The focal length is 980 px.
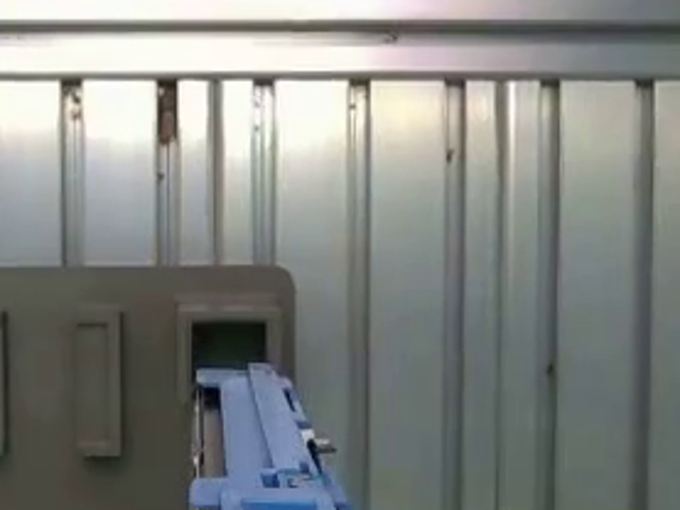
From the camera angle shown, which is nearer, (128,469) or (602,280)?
(128,469)

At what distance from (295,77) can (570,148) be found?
11.9 cm

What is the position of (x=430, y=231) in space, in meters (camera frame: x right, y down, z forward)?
(0.037, -0.010, 0.417)

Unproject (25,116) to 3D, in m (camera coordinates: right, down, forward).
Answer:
(-0.130, -0.058, 0.390)

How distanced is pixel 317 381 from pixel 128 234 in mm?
100

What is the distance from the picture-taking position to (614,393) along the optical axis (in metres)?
0.430

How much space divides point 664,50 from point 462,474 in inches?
7.73

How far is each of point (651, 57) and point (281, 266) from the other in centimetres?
17.7

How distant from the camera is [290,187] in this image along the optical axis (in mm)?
408

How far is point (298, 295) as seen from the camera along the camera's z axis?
1.343 ft

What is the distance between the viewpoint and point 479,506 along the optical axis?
425 mm

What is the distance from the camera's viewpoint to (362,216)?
0.414 meters

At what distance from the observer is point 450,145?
0.422 m

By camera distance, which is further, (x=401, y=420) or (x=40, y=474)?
(x=401, y=420)

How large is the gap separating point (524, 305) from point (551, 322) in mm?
14

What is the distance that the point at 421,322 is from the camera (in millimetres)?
418

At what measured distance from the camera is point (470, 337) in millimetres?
421

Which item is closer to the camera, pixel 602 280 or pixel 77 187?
pixel 77 187

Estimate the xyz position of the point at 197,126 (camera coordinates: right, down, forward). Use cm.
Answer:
(-5.9, -5.3, 40.1)

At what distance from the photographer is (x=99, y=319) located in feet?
1.255

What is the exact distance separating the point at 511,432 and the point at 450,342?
47 mm
